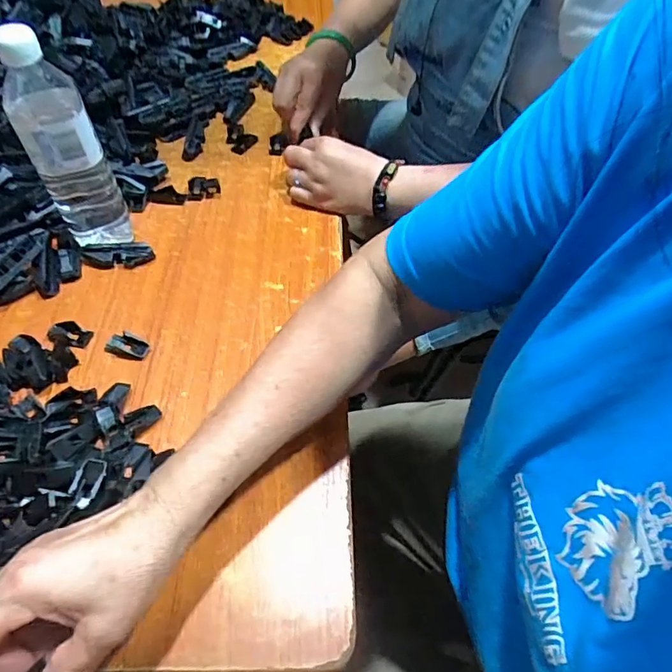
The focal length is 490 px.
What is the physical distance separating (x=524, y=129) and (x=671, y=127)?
0.266ft

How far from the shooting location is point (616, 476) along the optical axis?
233 millimetres

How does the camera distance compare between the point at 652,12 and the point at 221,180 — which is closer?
the point at 652,12

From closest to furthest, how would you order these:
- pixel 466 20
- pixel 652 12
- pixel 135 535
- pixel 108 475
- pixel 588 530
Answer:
pixel 652 12 < pixel 588 530 < pixel 135 535 < pixel 108 475 < pixel 466 20

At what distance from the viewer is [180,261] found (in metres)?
0.541

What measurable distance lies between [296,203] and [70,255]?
10.20 inches

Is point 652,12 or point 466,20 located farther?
point 466,20

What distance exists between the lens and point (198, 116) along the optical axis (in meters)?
0.695

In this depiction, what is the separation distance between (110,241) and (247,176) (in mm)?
190

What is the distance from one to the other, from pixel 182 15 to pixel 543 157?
85.5cm

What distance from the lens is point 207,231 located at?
1.869ft

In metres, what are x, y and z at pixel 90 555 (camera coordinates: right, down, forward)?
(-0.136, 0.122, 0.273)

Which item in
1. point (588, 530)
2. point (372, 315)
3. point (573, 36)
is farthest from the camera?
point (573, 36)

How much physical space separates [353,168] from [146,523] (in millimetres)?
428

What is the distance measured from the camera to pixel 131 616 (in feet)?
0.899

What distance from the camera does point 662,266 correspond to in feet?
0.683

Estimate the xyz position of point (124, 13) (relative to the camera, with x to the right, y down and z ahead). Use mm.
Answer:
(-376, -572, 875)

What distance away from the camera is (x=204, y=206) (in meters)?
0.594

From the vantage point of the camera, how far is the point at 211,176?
0.630m

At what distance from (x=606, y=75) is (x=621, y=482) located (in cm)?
18.5

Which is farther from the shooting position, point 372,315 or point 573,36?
point 573,36

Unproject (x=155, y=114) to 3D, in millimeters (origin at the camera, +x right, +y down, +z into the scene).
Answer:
(-246, -302, 671)

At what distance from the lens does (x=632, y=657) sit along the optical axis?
204 mm
